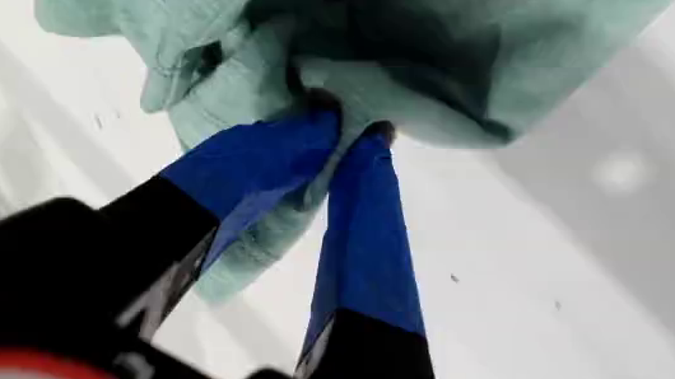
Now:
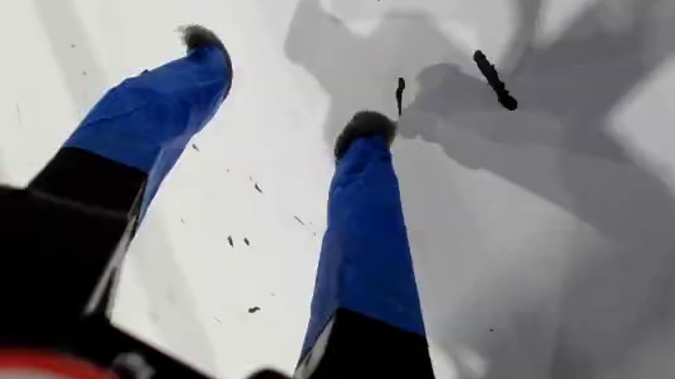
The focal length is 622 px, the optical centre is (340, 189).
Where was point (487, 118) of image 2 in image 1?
out of view
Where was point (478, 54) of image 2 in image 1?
out of view
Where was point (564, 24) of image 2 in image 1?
out of view
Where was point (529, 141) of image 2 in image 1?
out of view
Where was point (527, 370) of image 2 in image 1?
out of view
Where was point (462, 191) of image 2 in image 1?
out of view
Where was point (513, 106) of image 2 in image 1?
out of view
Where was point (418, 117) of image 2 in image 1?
out of view
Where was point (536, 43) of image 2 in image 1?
out of view
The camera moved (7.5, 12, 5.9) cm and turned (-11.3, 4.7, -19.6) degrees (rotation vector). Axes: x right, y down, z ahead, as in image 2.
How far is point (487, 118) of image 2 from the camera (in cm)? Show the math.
In image 1: out of view, so can't triangulate
Depth ~ 15.9 cm
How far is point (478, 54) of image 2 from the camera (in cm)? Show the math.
In image 1: out of view, so can't triangulate
Depth ~ 15.5 cm
